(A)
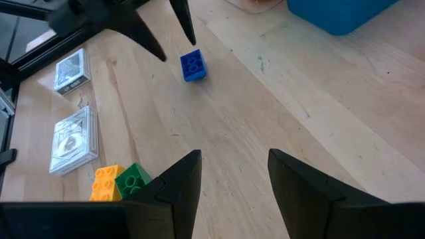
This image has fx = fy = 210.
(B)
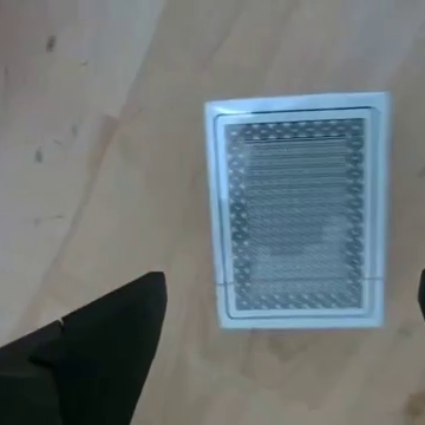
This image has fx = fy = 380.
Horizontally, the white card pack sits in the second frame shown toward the right.
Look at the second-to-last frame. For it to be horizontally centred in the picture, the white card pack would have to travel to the right.
